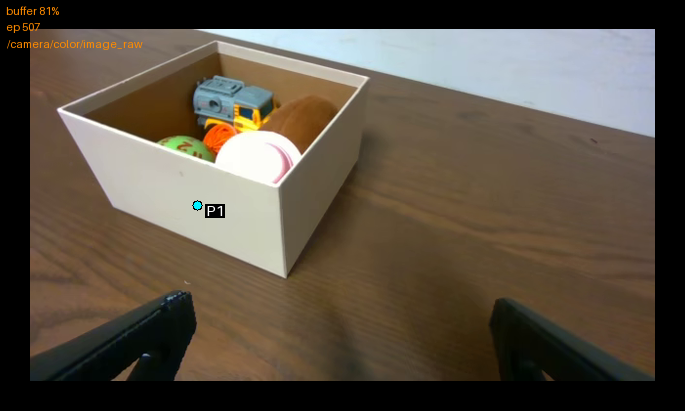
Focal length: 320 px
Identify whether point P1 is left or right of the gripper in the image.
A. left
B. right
A
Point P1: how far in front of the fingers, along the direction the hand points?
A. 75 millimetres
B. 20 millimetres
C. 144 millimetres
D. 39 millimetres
C
